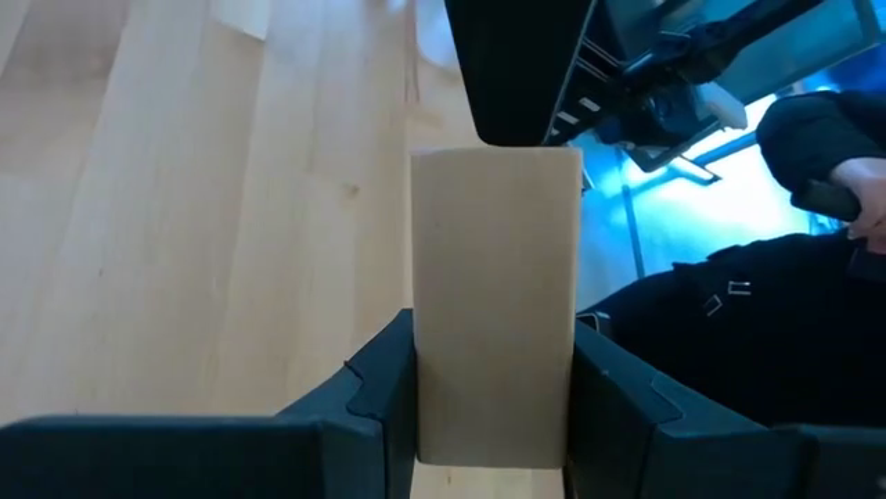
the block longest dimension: 0.064 m
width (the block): 0.031 m
